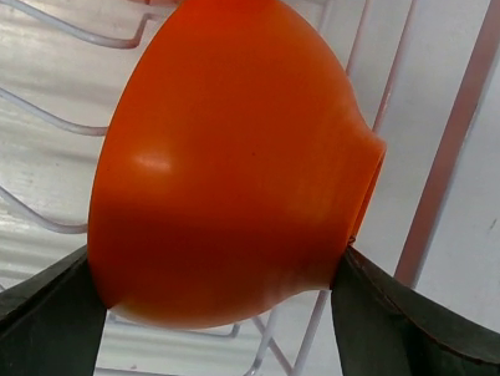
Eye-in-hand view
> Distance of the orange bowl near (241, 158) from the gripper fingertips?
4.4 centimeters.
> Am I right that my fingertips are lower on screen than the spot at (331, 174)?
Yes.
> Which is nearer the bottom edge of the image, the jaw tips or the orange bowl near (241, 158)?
The jaw tips.
